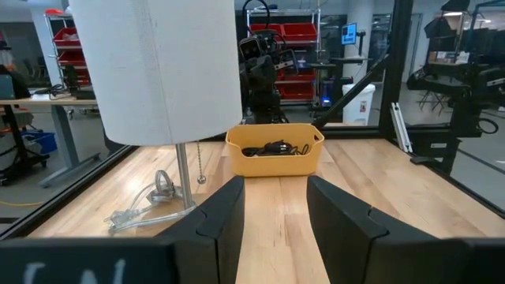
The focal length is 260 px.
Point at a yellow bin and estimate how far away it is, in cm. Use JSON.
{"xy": [298, 134], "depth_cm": 63.1}
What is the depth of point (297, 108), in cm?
492.3
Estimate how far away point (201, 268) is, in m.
0.05
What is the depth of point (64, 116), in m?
2.49
